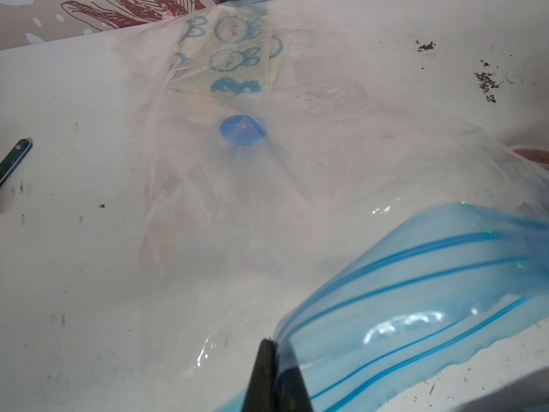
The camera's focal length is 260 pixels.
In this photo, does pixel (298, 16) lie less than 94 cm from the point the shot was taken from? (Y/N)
Y.
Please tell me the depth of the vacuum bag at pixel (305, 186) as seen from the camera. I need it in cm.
Around 29.6 cm.
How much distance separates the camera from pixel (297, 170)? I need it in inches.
Around 11.9 in.
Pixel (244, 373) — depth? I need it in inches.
Around 9.3 in.
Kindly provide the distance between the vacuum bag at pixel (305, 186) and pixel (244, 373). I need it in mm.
Around 184 mm.
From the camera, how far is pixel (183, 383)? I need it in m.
Around 0.234 m.
